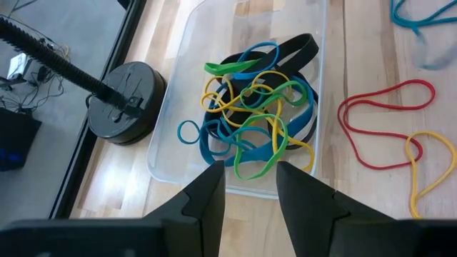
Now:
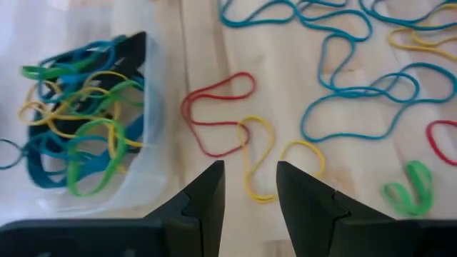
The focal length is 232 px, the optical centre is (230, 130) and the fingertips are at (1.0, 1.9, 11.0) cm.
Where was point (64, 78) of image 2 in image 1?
[235, 75]
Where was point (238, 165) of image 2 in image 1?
[402, 184]
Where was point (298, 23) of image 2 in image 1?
out of view
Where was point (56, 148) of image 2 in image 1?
[226, 134]
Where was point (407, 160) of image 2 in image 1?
out of view
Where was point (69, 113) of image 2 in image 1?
[240, 105]
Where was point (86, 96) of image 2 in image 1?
[253, 92]
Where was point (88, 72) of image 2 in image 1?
[256, 71]
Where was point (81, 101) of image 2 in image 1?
[247, 96]
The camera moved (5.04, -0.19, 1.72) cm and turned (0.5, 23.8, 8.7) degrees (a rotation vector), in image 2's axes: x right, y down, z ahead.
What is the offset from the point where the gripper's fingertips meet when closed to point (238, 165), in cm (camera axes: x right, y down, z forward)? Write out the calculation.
Match in image 1: (402, 184)
Lens distortion: small
Without the rotation = (402, 184) rotated by (-0.5, -23.8, -8.7) degrees = (288, 161)
Disparity in x = 288 - 238 = 50 px
Pixels from centre = 288 - 230 = 58 px
Depth = (focal length × move right - pixels from centre × move ahead) / disparity = (232 × 5.04 - 58 × 1.72) / 50 = (1169.28 - 99.76) / 50 = 1069.52 / 50 = 21.4 cm
Right of the camera = (x - centre x) × depth / focal length = (238 - 230) × 21.4 / 232 = 0.7 cm
Down from the camera = (y - centre y) × depth / focal length = (165 - 130) × 21.4 / 232 = 3.2 cm
Offset = (right, down, depth) - fingertips = (0.7, 3.2, 21.4) - (1.0, 1.9, 11.0) = (-0.3, 1.3, 10.4) cm
Would the fingertips close on that exact spot? no
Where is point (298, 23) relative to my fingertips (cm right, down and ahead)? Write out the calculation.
Match in image 1: out of view, so can't triangulate
Estimated depth ≈ 25.1 cm
Right of the camera ≈ 7.5 cm
Down from the camera ≈ -11.7 cm
Offset = (right, down, depth) - fingertips = (7.5, -11.7, 25.1) - (1.0, 1.9, 11.0) = (6.5, -13.6, 14.1) cm
Would the fingertips close on that exact spot? no
